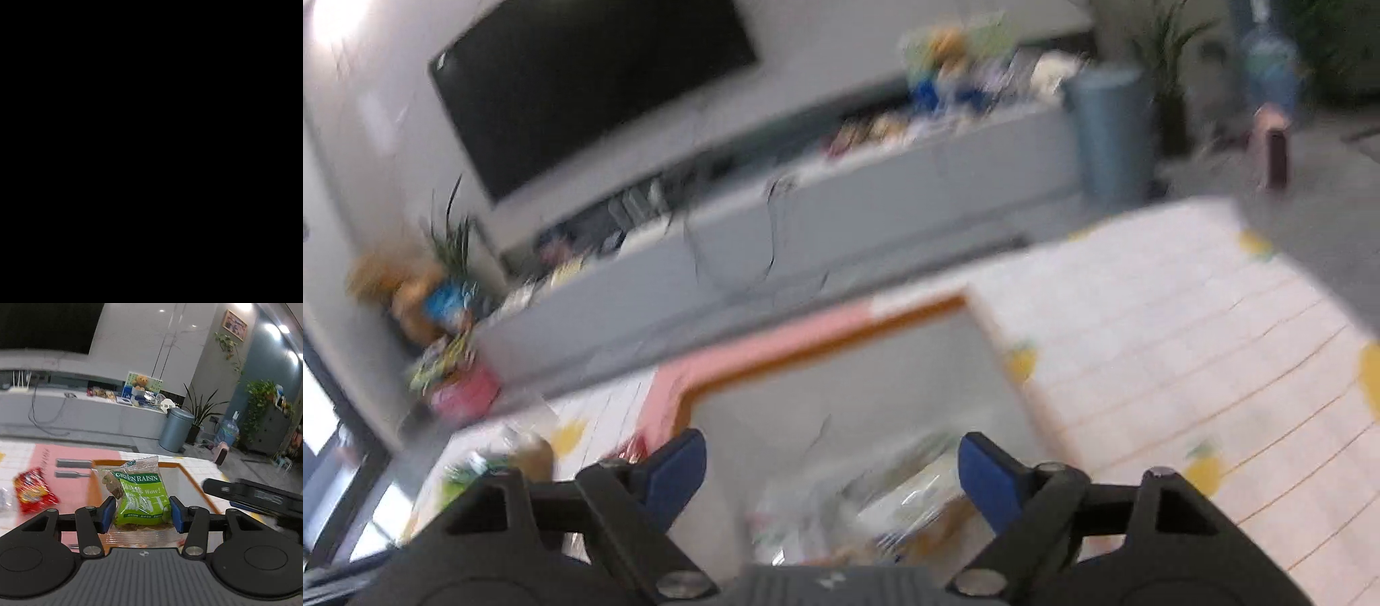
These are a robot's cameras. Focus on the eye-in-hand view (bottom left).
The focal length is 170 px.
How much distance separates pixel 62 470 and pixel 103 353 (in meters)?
1.428

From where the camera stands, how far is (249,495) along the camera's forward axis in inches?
5.31

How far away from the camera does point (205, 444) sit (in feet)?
7.135

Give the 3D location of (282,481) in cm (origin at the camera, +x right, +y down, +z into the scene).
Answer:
(212.1, 41.1, 220.5)

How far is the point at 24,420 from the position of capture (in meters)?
1.227

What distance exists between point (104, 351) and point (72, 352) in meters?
0.316

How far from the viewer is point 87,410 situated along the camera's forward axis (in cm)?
142.2

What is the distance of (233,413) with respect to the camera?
2360 mm

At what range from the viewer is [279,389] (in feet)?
7.543

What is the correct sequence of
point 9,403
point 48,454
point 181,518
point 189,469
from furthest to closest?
point 9,403
point 189,469
point 48,454
point 181,518

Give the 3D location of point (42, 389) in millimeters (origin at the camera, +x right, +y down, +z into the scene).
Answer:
(-1005, -612, 1303)

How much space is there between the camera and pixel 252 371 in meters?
2.065

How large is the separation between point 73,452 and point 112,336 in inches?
54.69

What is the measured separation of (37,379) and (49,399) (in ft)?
1.085

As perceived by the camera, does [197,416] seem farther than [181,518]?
Yes

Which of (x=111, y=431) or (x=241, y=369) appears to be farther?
(x=241, y=369)

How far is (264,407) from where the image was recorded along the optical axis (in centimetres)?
220.1

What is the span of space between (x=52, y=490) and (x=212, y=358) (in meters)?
2.164

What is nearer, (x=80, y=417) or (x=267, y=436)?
(x=80, y=417)

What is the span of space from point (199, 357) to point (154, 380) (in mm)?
625

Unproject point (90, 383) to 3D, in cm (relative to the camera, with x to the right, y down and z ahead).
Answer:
(-60.9, -71.2, 156.5)

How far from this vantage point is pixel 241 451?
8.477ft

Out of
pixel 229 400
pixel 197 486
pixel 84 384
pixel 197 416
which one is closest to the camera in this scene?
pixel 197 486
